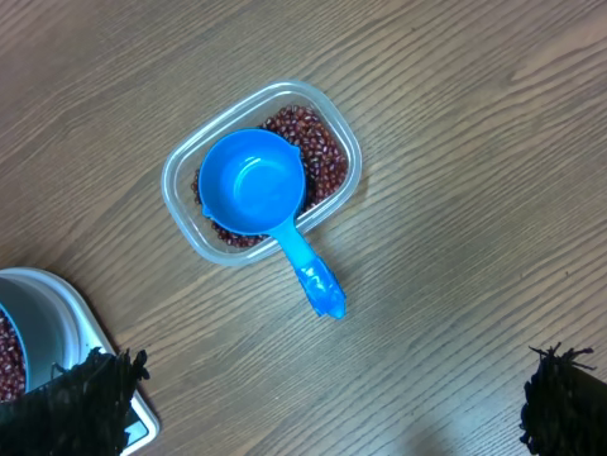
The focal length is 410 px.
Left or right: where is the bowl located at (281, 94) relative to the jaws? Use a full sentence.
The bowl located at (281, 94) is positioned to the gripper's left.
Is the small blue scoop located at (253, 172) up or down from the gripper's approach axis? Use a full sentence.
In the gripper's own frame, the vertical direction toward the small blue scoop located at (253, 172) is down.
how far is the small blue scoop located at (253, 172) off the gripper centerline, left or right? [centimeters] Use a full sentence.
Relative to the jaws, the side-to-side position of the small blue scoop located at (253, 172) is 7.7cm left.
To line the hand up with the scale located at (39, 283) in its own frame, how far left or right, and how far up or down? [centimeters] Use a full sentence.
To center the scale located at (39, 283) on the tool axis, the gripper moves 28.6cm left and 14.1cm down.
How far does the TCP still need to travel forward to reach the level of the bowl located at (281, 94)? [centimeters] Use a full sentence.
The along-axis distance from the fingertips to the bowl located at (281, 94) works out to 29.0cm.
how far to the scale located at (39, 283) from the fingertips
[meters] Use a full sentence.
The scale located at (39, 283) lies roughly 0.411m from the fingertips.
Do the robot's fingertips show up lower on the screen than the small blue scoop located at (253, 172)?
Yes.
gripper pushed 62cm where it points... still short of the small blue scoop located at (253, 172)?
no
